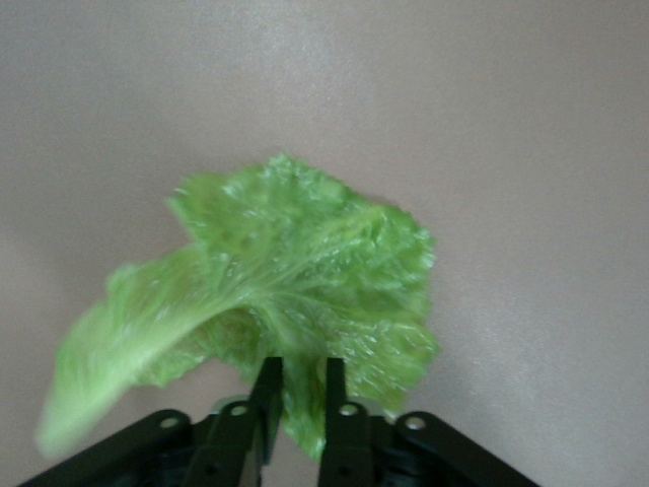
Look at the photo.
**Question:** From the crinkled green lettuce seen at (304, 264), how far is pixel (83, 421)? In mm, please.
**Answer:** 106

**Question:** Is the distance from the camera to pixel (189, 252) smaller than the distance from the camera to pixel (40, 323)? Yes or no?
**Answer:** Yes

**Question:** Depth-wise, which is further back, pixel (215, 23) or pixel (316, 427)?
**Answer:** pixel (215, 23)

